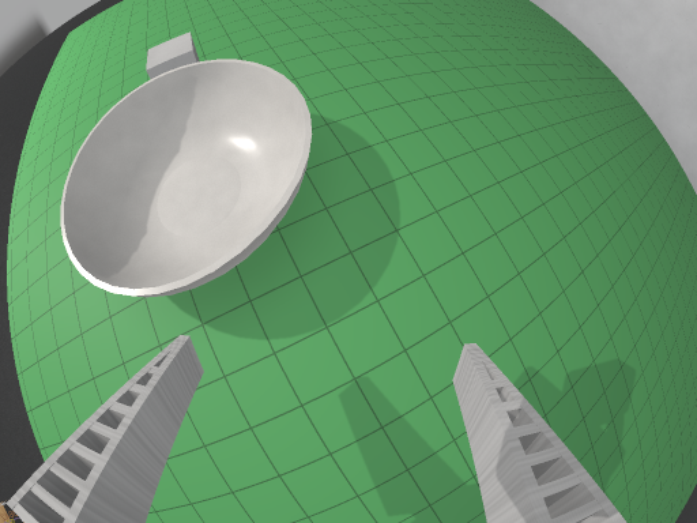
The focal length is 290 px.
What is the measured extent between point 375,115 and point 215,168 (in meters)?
0.123

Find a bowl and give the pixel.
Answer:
[185,177]

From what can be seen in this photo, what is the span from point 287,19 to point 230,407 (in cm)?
36.9

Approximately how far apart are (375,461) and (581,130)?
1.242 ft

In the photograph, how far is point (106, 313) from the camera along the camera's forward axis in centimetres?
14.2

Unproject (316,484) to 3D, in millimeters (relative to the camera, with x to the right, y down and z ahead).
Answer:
(-17, 121, 127)

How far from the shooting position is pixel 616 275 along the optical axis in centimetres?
18.3

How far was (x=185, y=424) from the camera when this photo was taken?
0.129 meters

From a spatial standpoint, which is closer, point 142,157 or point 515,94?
point 142,157

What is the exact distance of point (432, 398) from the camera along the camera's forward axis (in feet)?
0.480

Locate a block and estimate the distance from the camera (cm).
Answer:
(170,55), 16.3 cm

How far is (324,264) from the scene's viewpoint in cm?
16.5

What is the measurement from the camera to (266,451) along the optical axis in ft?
0.427

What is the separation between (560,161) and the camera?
0.213m

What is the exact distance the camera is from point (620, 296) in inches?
6.99

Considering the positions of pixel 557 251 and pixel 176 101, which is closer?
pixel 176 101

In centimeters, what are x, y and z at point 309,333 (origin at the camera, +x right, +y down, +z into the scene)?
(-2.1, 3.8, 15.2)

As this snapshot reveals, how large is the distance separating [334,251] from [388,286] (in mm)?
37

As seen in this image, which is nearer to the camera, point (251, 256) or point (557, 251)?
point (251, 256)
